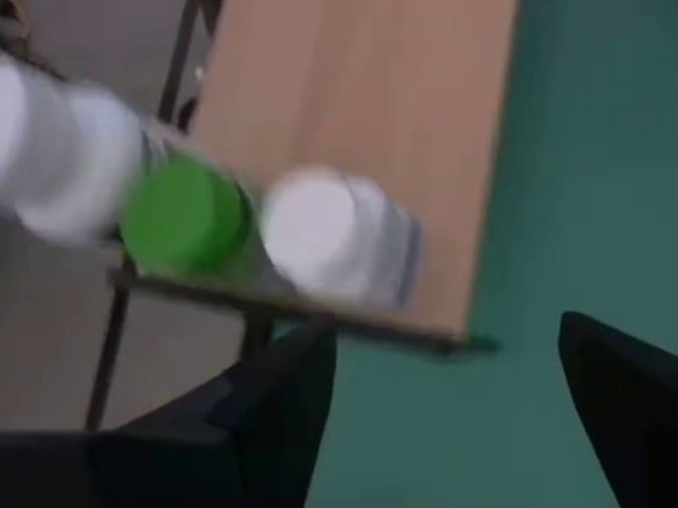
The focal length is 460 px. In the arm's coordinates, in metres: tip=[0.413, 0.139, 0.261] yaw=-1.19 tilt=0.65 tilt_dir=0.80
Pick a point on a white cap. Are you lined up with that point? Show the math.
White cap: at (7, 113)
Going straight down, the gripper lands at: (524, 355)
Gap right in the image: about -0.149 m
Gap up in the image: about 0.077 m
Image right, in the arm's axes = (cos(yaw), sin(yaw)) = (cos(-1.19), sin(-1.19)) = (0.372, -0.928)
Image up, in the arm's axes = (-sin(yaw), cos(yaw)) = (0.928, 0.372)
Move = gap right * image right + gap up * image up = -0.149 * (0.372, -0.928) + 0.077 * (0.928, 0.372) = (0.016, 0.167) m
Goal = tip + move = (0.413, 0.139) + (0.016, 0.167) = (0.429, 0.306) m
Length of the move = sqrt(0.016^2 + 0.167^2) = 0.168 m
Lined up (within 0.02 m)? 0.168 >= 0.02, so no
